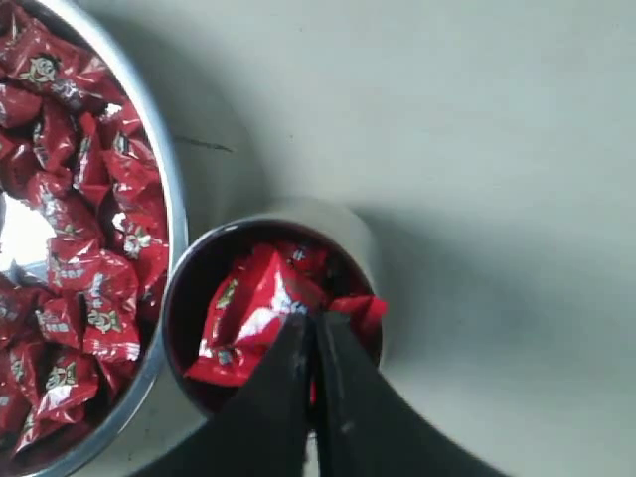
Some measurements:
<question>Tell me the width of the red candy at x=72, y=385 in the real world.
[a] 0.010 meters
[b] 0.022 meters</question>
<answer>b</answer>
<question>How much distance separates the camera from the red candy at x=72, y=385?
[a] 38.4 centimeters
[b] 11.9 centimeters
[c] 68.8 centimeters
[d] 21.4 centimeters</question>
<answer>d</answer>
